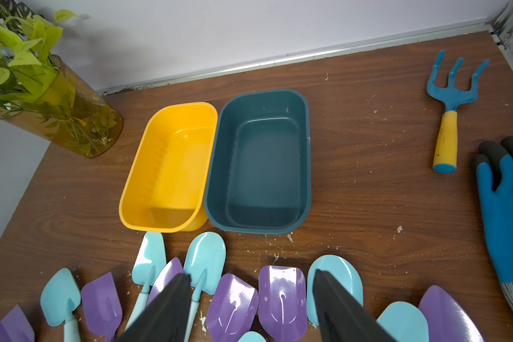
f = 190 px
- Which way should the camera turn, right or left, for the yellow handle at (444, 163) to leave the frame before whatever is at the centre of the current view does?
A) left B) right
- A) left
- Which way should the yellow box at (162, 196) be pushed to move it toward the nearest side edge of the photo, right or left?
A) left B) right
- A) left
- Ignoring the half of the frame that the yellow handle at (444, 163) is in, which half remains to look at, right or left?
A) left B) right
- A) left
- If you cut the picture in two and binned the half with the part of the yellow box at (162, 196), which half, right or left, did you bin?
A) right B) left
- B) left
